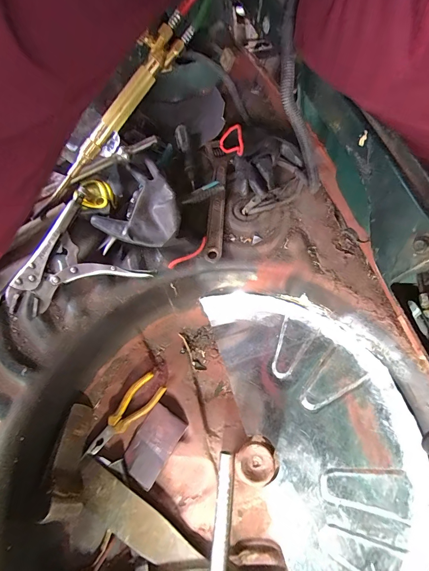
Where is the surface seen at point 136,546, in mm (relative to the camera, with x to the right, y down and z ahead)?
(-114, 386, 460)

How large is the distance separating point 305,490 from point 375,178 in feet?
1.496

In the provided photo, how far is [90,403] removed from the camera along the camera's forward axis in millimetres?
549

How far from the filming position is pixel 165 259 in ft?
1.687

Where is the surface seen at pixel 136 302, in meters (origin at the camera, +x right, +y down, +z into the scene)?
(-0.133, 0.029, 0.529)

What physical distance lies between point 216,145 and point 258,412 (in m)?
0.489

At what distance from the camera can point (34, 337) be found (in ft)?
1.533

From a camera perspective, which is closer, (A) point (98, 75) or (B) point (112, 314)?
(A) point (98, 75)

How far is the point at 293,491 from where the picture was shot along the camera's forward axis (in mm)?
479

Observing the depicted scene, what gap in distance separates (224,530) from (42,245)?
19.65 inches

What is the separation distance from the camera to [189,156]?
58.5 cm

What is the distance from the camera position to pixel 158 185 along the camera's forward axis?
1.649 feet

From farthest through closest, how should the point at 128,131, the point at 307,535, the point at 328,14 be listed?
the point at 128,131, the point at 307,535, the point at 328,14

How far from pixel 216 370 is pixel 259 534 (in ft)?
0.843

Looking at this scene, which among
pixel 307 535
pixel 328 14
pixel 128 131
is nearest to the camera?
pixel 328 14

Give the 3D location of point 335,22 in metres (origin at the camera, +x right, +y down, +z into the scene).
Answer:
(0.098, -0.213, 0.252)

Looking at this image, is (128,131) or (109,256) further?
(128,131)

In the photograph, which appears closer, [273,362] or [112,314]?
[112,314]

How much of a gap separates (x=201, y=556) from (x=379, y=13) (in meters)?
0.652

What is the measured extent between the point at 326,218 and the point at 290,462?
406 millimetres

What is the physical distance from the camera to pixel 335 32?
0.257 metres

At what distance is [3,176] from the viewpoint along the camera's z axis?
0.880 ft

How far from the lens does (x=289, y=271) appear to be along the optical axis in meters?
0.518
